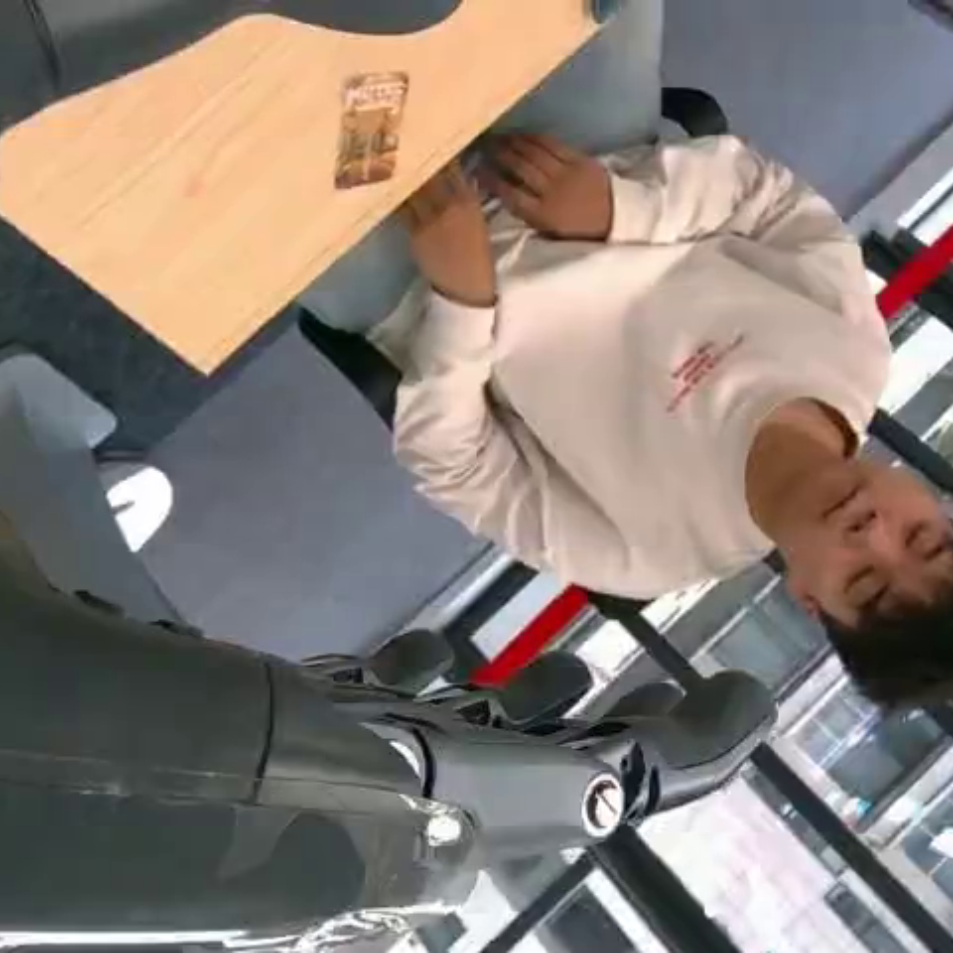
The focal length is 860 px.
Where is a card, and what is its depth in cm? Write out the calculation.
Location: (374, 94)
Opposite edges: (366, 184), (377, 73)
Size in the image = sqrt((377 - 366)^2 + (184 - 73)^2) = 112 px
Physical size ≈ 8.1 cm
Depth = focal length * physical size / size in the image = 860 * 8.1 / 112 = 62.2 cm
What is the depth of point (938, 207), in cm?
381.3
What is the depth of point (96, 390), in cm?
154.9
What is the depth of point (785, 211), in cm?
107.2
